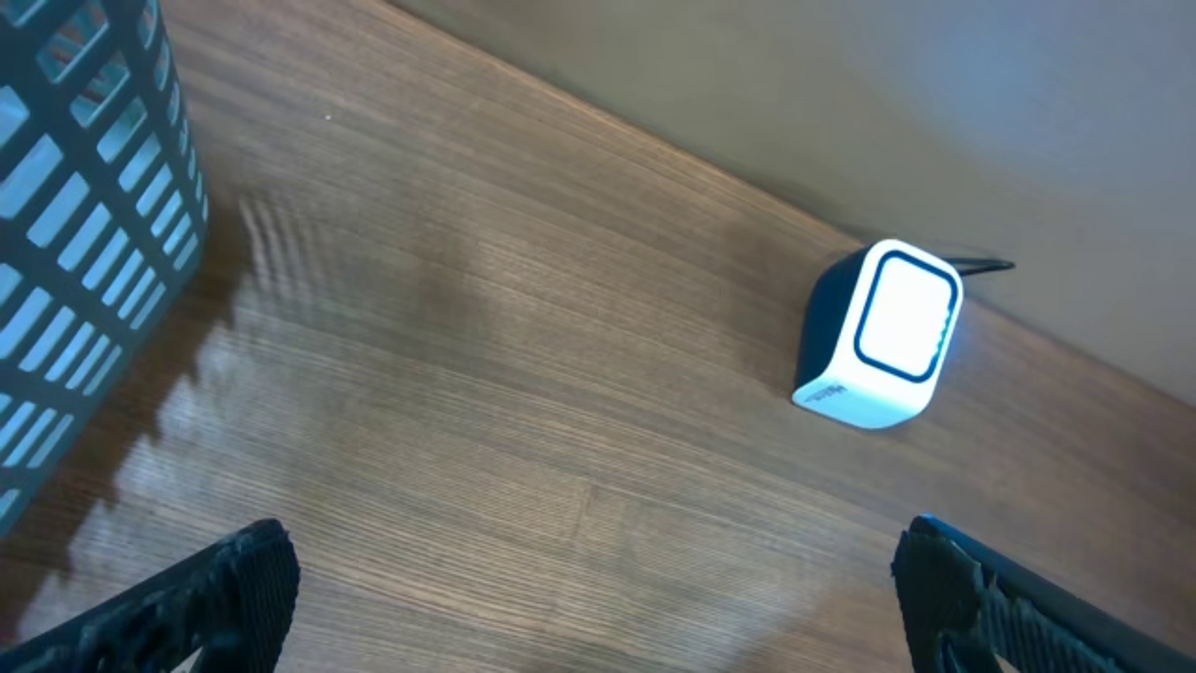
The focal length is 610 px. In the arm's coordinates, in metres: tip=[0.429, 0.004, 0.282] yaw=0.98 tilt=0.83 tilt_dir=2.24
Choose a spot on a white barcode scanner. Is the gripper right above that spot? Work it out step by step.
White barcode scanner: pixel (886, 300)
Spot straight below the gripper: (440, 541)
Offset right in the picture ≈ 0.285 m
Offset up in the picture ≈ 0.164 m
Picture right, in the arm's axes = (cos(yaw), sin(yaw)) = (cos(0.98), sin(0.98)) = (0.557, 0.830)
Picture up, in the arm's axes = (-sin(yaw), cos(yaw)) = (-0.830, 0.557)
Move = offset right × picture right + offset up × picture up = 0.285 × (0.557, 0.830) + 0.164 × (-0.830, 0.557) = (0.023, 0.328) m
New position = tip + move = (0.429, 0.004) + (0.023, 0.328) = (0.452, 0.332) m
Length of the move = √(0.023² + 0.328²) = 0.329 m
Lined up (within 0.02 m)? 0.329 ≥ 0.02, so no
